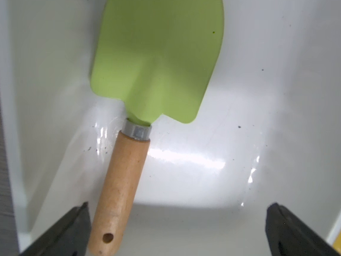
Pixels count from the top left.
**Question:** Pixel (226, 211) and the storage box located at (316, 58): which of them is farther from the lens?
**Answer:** Pixel (226, 211).

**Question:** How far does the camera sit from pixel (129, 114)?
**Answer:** 13.1 cm.

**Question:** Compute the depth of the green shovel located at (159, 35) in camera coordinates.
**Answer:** 11.6 cm.

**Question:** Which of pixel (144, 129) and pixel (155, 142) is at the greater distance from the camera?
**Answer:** Pixel (155, 142).

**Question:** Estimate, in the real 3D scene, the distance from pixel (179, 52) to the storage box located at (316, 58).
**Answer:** 9.2 cm.

